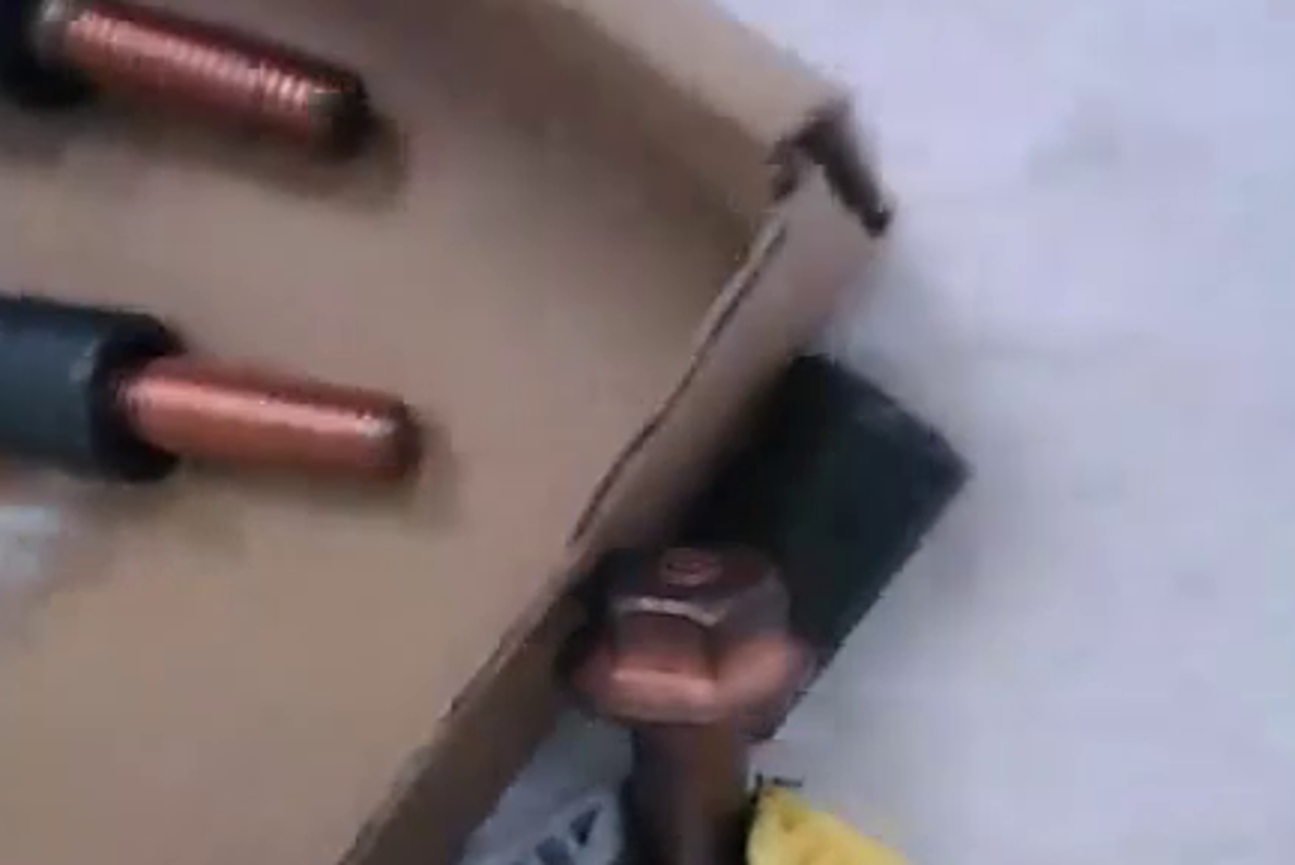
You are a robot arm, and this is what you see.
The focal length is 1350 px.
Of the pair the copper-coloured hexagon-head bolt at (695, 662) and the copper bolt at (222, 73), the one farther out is the copper bolt.
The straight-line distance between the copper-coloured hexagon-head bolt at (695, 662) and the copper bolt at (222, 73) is 9 cm.
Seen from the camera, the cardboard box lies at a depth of 17 cm.
